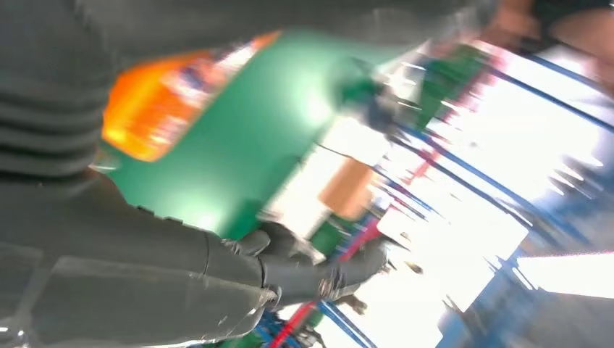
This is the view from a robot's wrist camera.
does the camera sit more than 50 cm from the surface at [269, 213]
Yes
